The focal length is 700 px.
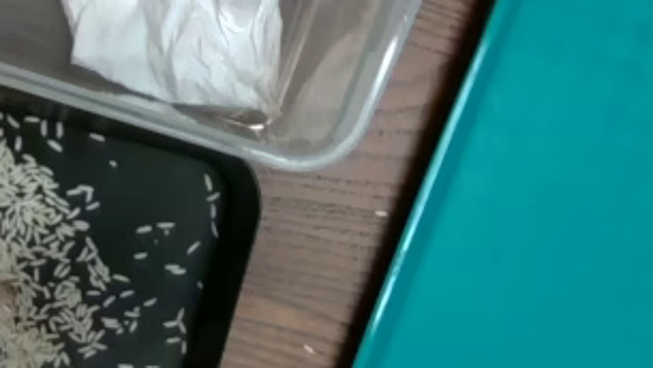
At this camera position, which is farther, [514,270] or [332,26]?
[514,270]

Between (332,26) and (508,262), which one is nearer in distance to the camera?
(332,26)

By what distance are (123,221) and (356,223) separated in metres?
0.102

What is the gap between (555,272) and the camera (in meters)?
0.332

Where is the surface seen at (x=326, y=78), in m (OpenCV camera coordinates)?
(-0.002, -0.045, 0.302)

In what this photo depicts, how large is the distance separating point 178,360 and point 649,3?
25.4cm

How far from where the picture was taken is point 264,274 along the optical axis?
30.6 cm

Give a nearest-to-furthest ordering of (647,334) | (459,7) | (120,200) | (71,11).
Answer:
(71,11) → (120,200) → (459,7) → (647,334)

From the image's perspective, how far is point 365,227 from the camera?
31.4 centimetres

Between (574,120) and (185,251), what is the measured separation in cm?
17.8

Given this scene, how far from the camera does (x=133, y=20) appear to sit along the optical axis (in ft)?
0.876

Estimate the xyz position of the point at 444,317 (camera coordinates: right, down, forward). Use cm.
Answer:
(5.0, 6.0, 32.3)

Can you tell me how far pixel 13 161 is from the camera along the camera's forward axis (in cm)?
27.5

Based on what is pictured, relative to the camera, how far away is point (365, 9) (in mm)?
307

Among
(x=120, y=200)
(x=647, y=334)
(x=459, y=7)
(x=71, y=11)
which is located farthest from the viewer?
(x=647, y=334)

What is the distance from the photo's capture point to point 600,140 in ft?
1.088

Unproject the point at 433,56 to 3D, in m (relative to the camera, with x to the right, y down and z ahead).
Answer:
(0.044, -0.054, 0.315)

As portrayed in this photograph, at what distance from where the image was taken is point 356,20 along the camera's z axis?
1.005 ft

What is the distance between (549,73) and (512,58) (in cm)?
1.7

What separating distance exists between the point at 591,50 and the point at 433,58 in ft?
0.224

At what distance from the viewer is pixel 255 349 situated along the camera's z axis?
308mm

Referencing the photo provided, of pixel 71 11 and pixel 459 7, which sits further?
pixel 459 7

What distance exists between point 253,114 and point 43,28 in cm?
9.4
